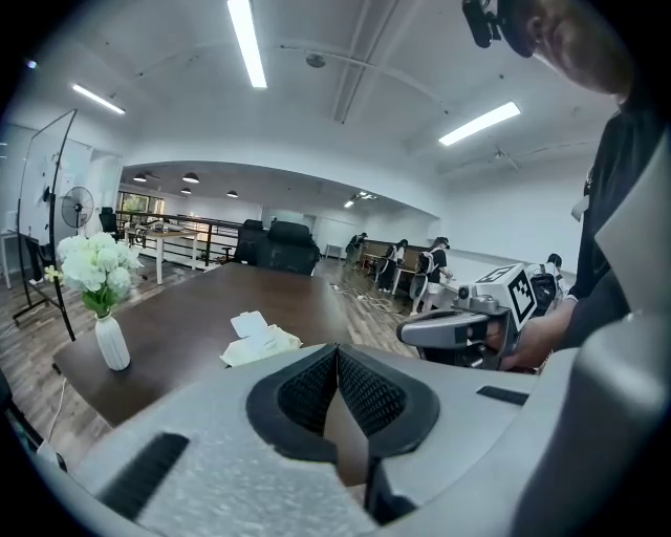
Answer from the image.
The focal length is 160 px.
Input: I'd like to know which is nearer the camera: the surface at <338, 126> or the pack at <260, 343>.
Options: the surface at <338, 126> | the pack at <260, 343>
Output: the pack at <260, 343>
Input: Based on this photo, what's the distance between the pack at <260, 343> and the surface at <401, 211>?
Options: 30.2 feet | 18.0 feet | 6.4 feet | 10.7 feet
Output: 18.0 feet
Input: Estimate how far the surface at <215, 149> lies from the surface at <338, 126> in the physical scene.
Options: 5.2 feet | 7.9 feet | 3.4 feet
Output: 7.9 feet
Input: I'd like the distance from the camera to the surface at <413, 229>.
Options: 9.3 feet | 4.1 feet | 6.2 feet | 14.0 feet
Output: 14.0 feet
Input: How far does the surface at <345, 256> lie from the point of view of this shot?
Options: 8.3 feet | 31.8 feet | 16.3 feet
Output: 16.3 feet
